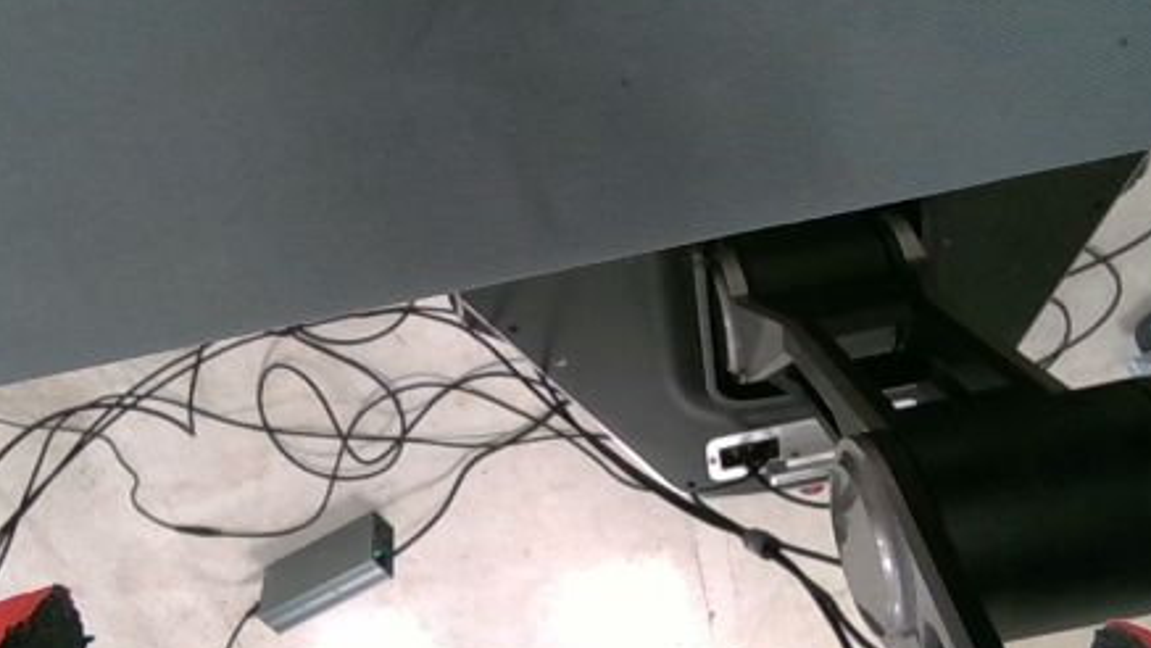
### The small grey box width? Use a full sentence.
The width of the small grey box is 0.09 m.

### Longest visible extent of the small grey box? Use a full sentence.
The maximum extent of the small grey box is roughly 0.21 m.

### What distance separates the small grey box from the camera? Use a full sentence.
In this image, the depth of the small grey box is roughly 1.30 m.

